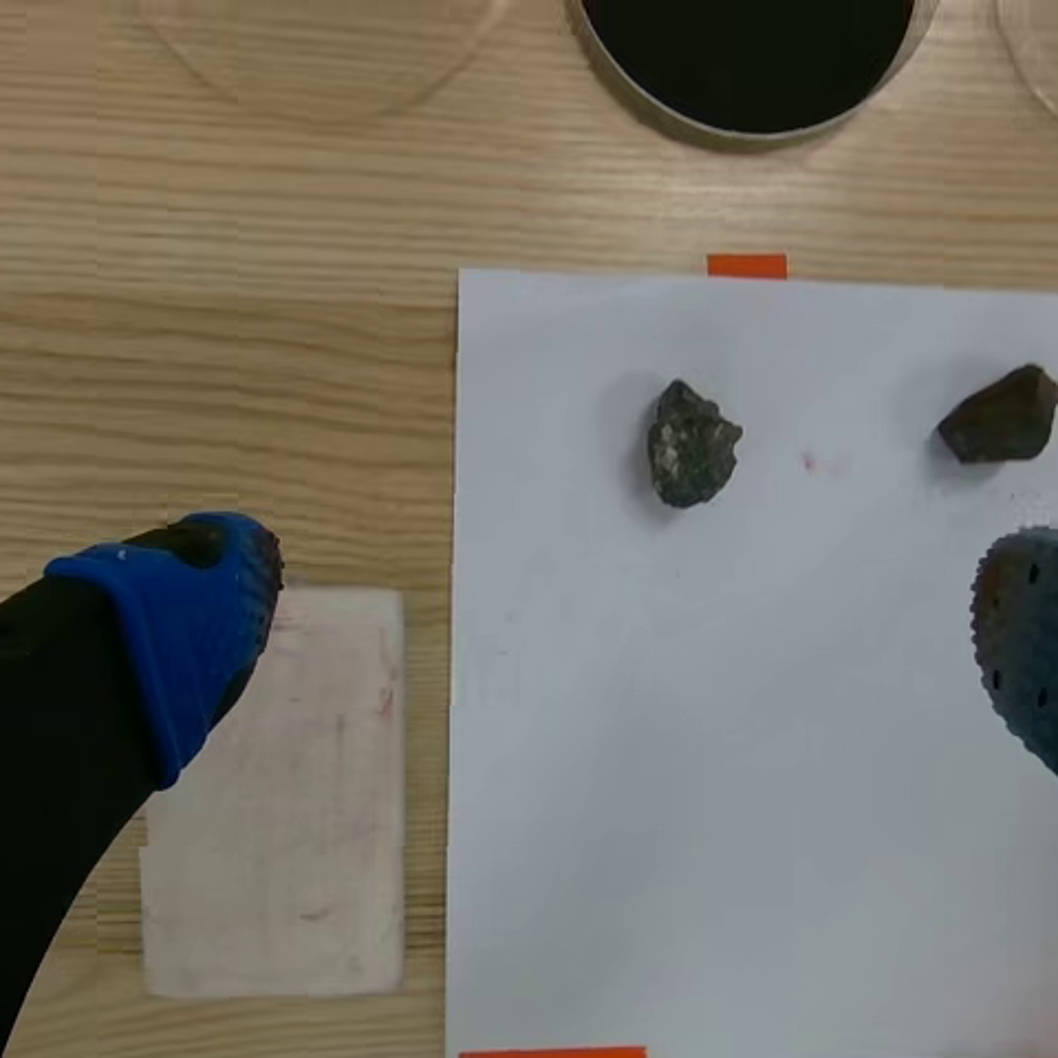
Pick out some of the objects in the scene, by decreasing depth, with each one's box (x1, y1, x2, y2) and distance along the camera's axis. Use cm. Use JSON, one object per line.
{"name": "clear petri dish", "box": [569, 0, 939, 148], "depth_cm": 20.3}
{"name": "dark rock", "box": [648, 379, 743, 509], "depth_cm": 19.9}

